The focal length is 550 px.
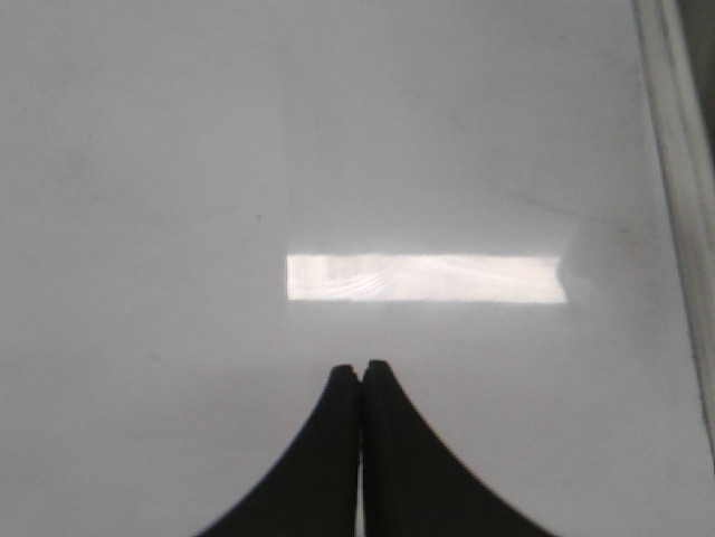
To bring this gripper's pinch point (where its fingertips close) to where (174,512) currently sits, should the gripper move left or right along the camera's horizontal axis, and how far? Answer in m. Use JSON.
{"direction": "left", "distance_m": 0.063}

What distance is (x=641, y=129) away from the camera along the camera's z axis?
0.762 ft

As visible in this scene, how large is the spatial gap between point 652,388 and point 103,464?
7.51 inches

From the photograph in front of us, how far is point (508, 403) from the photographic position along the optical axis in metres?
0.190

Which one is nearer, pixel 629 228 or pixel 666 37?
pixel 629 228

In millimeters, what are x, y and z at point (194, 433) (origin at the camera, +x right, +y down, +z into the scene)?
(-59, 62, 193)

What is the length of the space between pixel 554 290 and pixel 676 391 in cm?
5.1

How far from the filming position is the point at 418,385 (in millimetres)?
195

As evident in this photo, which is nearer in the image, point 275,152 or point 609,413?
point 609,413

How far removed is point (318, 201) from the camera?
8.93 inches

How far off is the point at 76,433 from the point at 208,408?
1.84 inches

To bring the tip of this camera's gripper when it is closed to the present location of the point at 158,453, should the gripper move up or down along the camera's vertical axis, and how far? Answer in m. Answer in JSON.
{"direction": "down", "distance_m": 0.036}

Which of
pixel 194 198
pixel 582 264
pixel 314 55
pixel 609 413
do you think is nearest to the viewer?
pixel 609 413

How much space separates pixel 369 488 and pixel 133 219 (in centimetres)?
17.4

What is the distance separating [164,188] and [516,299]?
0.151m

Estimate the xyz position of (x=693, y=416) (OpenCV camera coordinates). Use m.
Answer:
(0.111, 0.053, 0.184)

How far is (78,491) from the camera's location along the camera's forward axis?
7.41 inches

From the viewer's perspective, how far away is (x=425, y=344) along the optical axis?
0.660 feet

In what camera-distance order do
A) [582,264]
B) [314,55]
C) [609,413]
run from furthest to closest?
1. [314,55]
2. [582,264]
3. [609,413]

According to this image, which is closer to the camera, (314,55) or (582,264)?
(582,264)

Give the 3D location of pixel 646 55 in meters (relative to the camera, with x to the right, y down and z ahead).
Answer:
(0.125, -0.089, 0.243)

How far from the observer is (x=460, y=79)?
247 mm

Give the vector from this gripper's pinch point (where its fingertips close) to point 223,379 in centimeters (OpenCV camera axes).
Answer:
(-5.1, 1.3, 8.2)

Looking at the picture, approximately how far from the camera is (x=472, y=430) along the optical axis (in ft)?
0.616

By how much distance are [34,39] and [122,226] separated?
0.127 m

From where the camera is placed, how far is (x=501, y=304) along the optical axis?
205mm

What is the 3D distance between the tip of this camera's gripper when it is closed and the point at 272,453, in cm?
8.6
